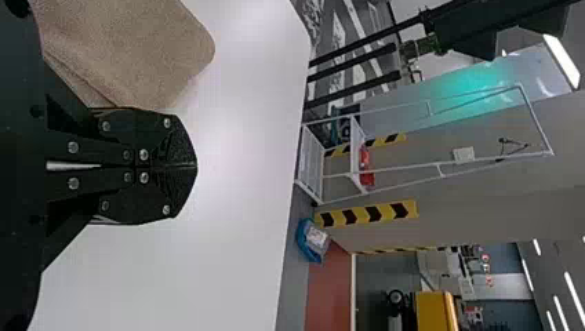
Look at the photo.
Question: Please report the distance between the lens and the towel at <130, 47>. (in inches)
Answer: 14 inches

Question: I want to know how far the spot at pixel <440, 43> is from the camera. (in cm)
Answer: 194 centimeters

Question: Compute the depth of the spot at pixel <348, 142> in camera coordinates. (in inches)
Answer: 106 inches

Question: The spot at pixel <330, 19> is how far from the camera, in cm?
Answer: 408 centimeters

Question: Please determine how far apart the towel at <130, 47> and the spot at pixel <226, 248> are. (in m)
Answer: 0.29 meters

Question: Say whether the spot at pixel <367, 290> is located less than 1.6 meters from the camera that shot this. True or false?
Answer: false

